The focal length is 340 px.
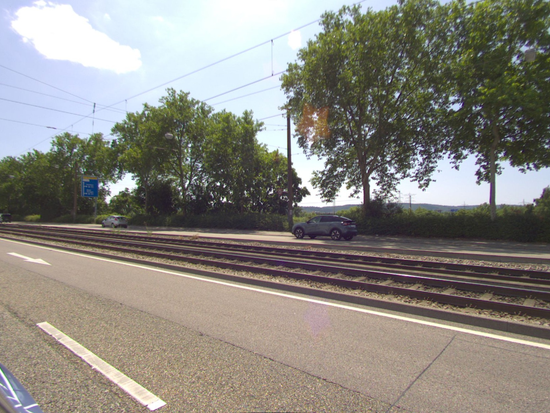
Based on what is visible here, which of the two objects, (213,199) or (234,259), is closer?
(234,259)

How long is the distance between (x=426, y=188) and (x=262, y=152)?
17.8 metres

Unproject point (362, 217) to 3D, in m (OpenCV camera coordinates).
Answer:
(7.10, 0.88, 27.72)

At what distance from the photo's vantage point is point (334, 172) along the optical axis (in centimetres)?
2965

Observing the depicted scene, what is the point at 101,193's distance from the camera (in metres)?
68.9

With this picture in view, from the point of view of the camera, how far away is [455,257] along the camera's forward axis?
11212 millimetres

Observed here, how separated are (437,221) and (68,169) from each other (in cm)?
7273

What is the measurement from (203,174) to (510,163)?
29.7 m

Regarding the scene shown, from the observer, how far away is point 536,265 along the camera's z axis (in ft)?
31.7

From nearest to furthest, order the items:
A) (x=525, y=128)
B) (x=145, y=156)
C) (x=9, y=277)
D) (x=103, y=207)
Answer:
(x=9, y=277)
(x=525, y=128)
(x=145, y=156)
(x=103, y=207)

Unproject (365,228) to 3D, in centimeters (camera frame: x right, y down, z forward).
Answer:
(522, 124, 1978)

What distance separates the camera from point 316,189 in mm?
32186

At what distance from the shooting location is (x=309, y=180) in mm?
32232

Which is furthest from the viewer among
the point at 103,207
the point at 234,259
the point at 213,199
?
the point at 103,207

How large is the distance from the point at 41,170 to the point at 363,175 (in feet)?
191

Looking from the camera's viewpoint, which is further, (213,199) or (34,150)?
(34,150)

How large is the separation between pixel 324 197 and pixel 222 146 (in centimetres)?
1251

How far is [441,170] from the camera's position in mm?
24987

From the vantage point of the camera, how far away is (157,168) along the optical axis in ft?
143

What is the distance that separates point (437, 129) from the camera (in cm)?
2813

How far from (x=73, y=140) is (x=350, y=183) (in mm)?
56916

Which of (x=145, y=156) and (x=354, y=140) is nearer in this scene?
(x=354, y=140)

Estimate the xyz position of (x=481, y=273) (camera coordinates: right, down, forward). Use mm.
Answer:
(4921, 1551, 8196)
